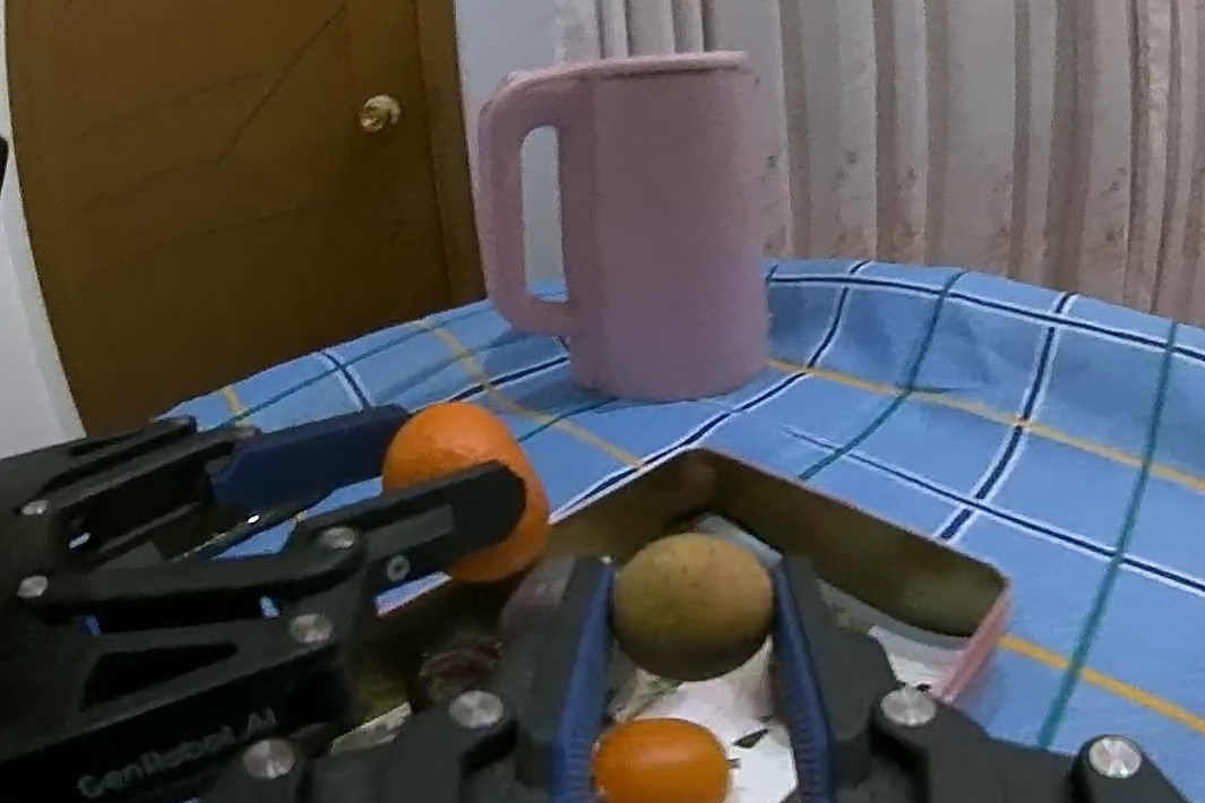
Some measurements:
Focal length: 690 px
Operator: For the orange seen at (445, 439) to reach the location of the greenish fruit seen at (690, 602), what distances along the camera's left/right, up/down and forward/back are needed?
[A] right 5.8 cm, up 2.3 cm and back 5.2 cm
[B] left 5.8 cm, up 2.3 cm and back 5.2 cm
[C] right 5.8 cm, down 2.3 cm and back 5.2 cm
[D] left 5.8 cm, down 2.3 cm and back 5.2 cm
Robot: C
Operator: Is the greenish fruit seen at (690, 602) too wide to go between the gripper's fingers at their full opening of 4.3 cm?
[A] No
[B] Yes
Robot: A
